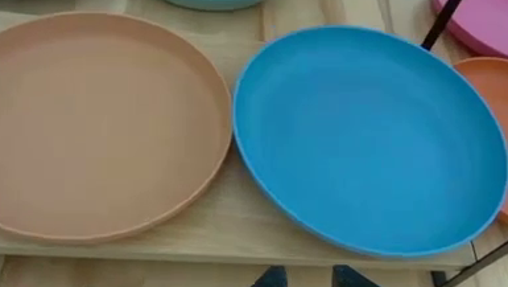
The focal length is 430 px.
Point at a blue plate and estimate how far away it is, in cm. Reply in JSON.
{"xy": [371, 139], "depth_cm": 31.7}
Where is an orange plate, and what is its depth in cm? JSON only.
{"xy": [78, 127], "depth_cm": 28.5}
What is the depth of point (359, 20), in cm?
47.4
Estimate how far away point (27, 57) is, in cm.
29.7
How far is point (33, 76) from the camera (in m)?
0.294
